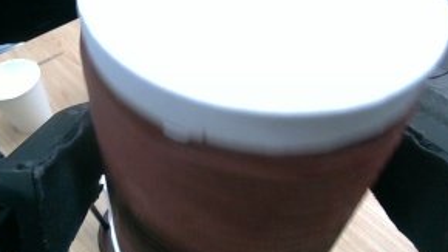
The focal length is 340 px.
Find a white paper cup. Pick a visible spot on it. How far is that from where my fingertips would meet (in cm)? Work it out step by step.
Where the fingertips would meet: at (229, 121), depth ≈ 11.2 cm
White paper cup: at (30, 112), depth ≈ 46.1 cm
Forward = object depth − fingertip depth = 46.1 − 11.2 = 34.9 cm
Right of the fingertips ≈ -24.7 cm
Down from the fingertips ≈ 0.8 cm
Straight-line distance = √(forward² + right² + down²) = √(34.9² + (-24.7)² + 0.8²) = 42.8 cm
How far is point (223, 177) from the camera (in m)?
0.061
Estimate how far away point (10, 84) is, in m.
0.478
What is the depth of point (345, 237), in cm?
40.1
